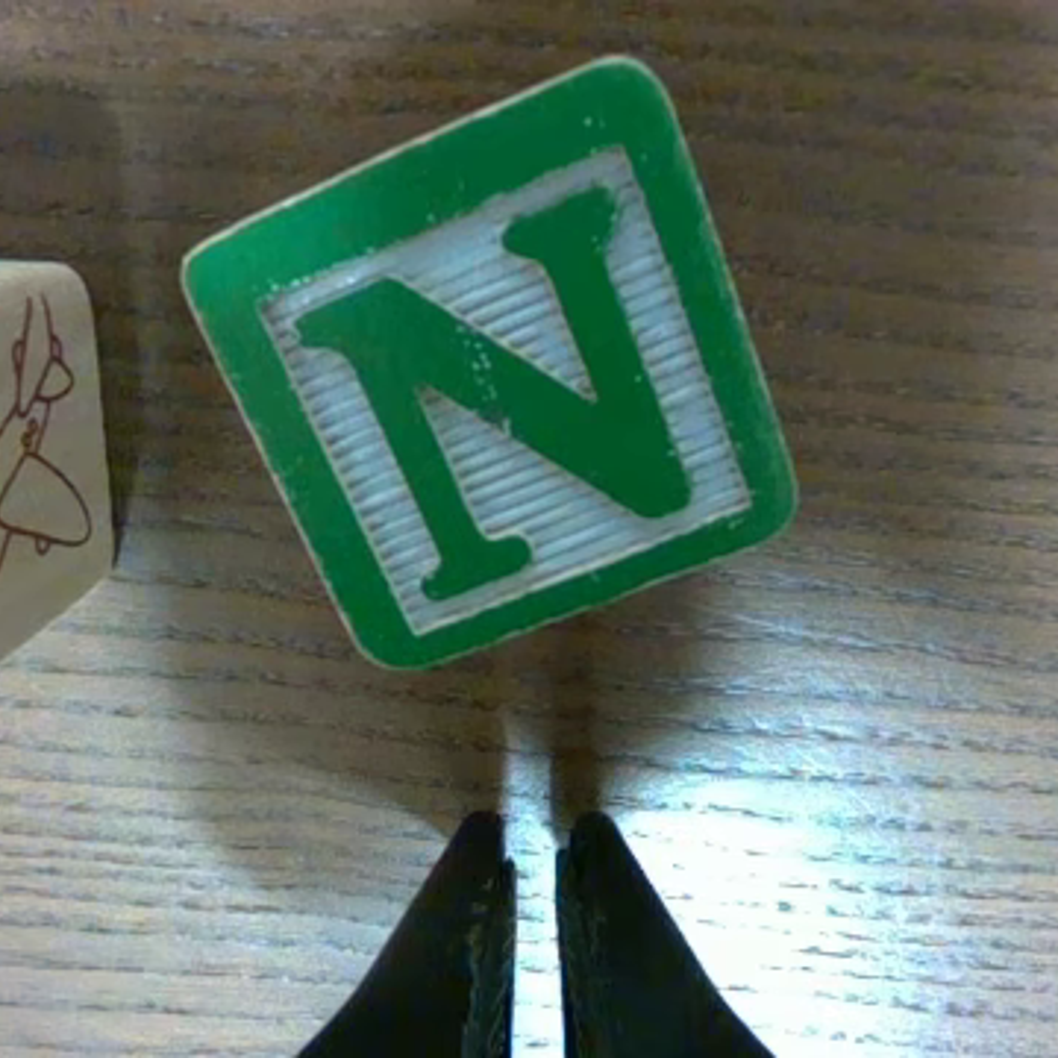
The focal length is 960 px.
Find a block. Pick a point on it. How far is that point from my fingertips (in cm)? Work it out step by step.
Where the fingertips would meet: at (517, 869), depth ≈ 9.5 cm
Block: at (471, 318), depth ≈ 5.6 cm
Forward = object depth - fingertip depth = 5.6 - 9.5 = -3.9 cm
Right of the fingertips ≈ -0.2 cm
Down from the fingertips ≈ -4.6 cm
Distance = √(forward² + right² + down²) = √((-3.9)² + (-0.2)² + (-4.6)²) = 6.0 cm
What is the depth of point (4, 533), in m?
0.073
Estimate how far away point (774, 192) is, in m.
0.082
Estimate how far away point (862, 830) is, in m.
0.100
